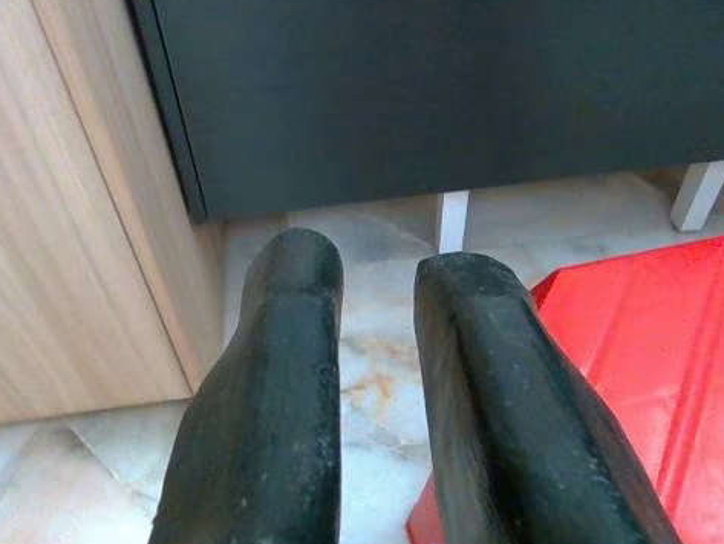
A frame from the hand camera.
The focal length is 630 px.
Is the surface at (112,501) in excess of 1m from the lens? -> no
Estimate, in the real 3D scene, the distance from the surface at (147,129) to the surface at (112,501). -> 0.450m
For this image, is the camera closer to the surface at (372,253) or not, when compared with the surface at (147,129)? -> no
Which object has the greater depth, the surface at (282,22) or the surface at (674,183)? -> the surface at (674,183)
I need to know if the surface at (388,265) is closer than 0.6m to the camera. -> no
